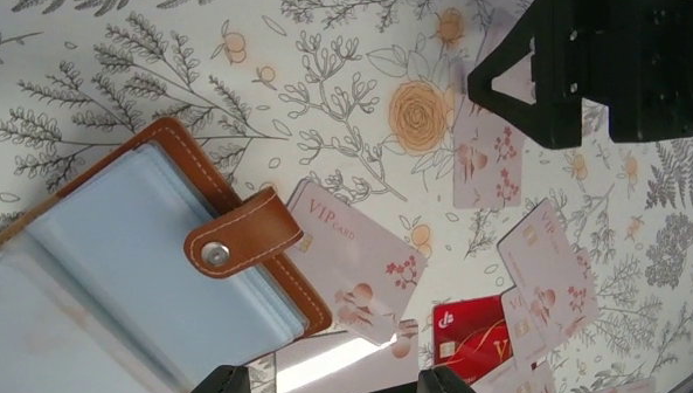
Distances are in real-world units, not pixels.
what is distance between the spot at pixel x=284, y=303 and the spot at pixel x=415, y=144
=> Approximately 125 mm.
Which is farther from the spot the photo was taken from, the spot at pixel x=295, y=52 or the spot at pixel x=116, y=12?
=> The spot at pixel x=295, y=52.
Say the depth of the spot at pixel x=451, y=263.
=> Approximately 298 mm.
